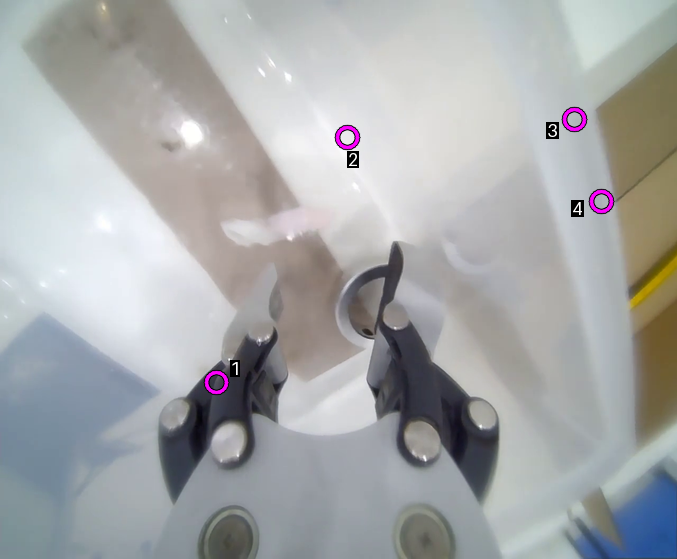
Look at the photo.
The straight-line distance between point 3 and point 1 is 0.206 m.
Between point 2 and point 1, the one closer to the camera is point 1.
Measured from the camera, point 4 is 0.143 m away.
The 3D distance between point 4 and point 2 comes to 0.162 m.
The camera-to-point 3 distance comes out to 0.123 m.
